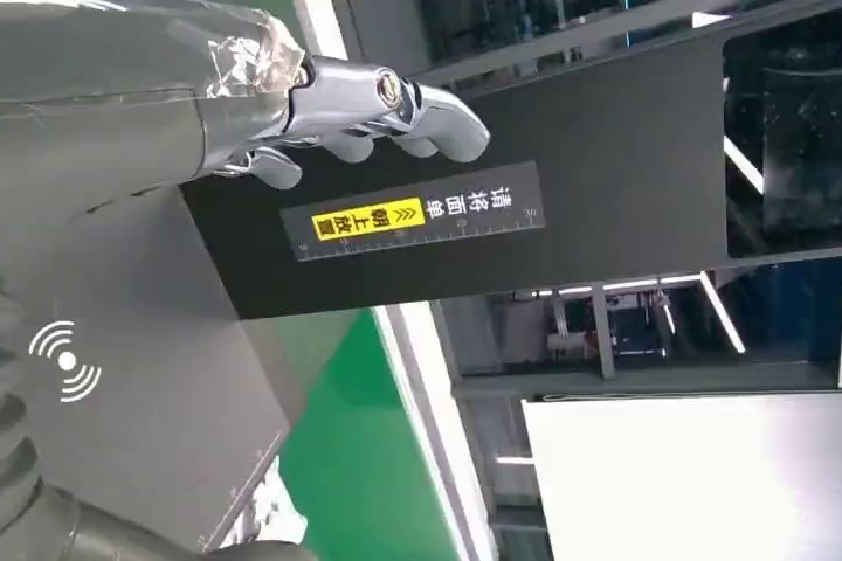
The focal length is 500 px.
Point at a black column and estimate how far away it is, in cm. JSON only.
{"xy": [560, 130], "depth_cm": 31.9}
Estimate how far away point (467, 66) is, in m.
2.59
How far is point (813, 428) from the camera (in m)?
2.25
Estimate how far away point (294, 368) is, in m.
0.59
